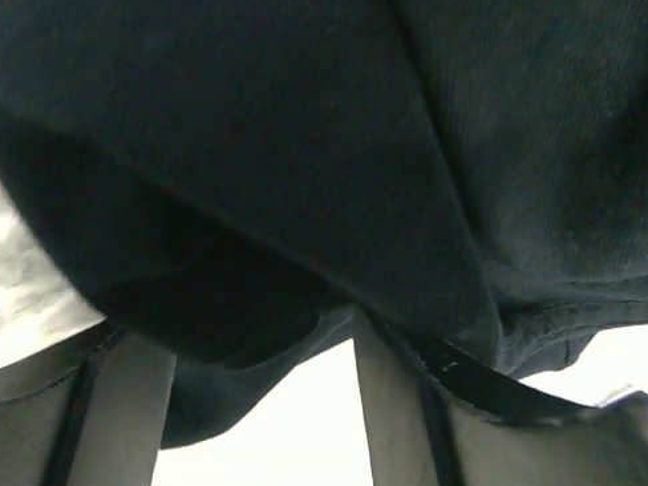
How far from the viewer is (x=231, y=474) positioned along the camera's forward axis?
0.767ft

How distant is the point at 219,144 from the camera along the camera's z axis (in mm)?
97

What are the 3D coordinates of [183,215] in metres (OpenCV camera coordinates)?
(-0.032, -0.006, 0.115)

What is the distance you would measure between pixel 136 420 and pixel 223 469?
0.448 ft

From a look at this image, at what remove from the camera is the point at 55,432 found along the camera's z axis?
2.72 inches

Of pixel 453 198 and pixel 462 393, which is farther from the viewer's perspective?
pixel 453 198

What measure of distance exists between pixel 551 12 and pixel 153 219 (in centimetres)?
9.1

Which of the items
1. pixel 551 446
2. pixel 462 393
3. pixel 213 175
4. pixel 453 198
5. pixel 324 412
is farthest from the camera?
pixel 324 412

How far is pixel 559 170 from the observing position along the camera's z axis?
12.3 centimetres

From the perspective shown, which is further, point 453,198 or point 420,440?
point 453,198

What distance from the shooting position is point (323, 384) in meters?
0.23

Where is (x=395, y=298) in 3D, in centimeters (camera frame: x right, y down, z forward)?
(1.7, 1.3, 12.6)

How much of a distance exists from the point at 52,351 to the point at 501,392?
0.08 metres

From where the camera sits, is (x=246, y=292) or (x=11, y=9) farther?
(x=246, y=292)

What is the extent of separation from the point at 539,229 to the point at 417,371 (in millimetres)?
64

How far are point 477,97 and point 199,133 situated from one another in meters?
0.06

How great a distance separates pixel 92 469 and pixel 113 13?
7.6 cm

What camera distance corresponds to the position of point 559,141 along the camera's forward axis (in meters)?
0.12

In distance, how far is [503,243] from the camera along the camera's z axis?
0.441 feet

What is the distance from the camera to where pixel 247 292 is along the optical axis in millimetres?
132

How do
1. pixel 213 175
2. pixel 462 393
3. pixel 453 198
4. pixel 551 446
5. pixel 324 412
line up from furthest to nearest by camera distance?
pixel 324 412 > pixel 453 198 > pixel 213 175 > pixel 462 393 > pixel 551 446

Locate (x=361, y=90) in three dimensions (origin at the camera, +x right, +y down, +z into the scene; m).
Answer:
(0.007, -0.031, 0.105)

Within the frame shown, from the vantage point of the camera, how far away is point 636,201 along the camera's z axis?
126mm
